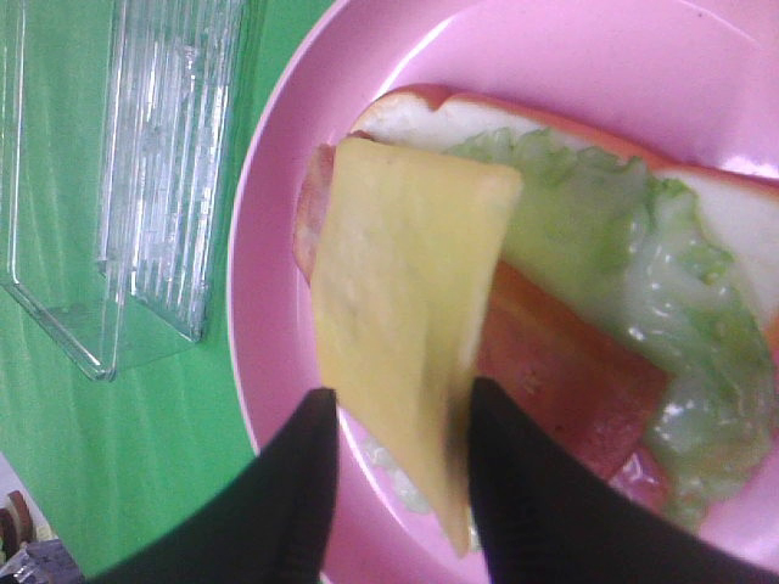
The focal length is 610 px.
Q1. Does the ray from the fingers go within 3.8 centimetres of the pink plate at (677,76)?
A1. no

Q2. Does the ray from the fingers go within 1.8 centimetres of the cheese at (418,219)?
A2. no

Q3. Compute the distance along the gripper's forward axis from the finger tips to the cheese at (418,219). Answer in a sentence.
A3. The axial distance from the jaws to the cheese at (418,219) is 0.9 inches.

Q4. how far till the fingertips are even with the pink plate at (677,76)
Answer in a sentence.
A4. In the pointing direction, the distance still to close between the jaws and the pink plate at (677,76) is 1.7 inches.

